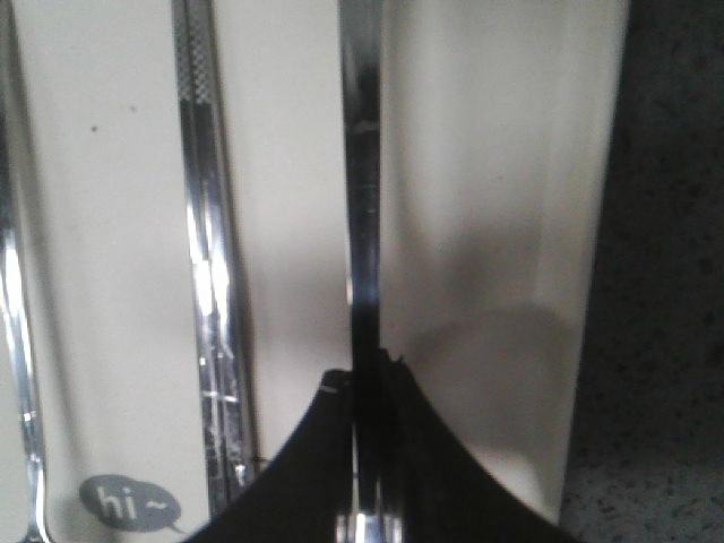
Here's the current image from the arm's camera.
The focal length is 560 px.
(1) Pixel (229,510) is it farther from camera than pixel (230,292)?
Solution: no
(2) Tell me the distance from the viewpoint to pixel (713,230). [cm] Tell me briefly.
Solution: About 11.4 cm.
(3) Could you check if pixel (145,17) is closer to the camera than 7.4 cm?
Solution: no
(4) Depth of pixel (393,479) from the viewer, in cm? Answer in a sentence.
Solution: It's 9.2 cm away.
